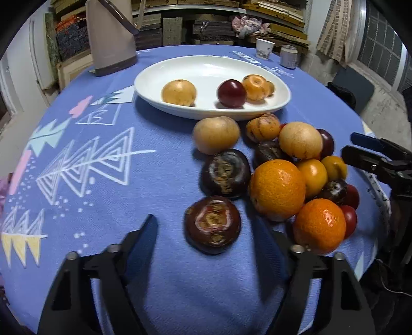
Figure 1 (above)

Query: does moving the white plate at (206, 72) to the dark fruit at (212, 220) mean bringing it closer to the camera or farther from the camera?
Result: closer
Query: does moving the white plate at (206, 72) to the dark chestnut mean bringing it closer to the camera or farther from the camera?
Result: closer
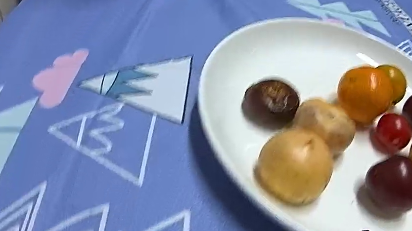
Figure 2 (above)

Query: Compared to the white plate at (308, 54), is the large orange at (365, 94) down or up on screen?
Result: down
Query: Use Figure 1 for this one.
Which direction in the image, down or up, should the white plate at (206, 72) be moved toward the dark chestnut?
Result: down
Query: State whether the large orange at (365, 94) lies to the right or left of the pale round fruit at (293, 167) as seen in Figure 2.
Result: right
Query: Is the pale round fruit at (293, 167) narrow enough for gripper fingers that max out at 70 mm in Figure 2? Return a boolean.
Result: true
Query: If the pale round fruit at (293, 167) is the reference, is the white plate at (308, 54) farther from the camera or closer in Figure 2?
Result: farther
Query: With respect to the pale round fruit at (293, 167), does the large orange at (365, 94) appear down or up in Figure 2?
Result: up
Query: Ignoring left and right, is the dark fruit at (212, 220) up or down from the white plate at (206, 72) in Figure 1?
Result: down
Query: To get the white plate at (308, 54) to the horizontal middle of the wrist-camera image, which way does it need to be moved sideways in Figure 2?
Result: left
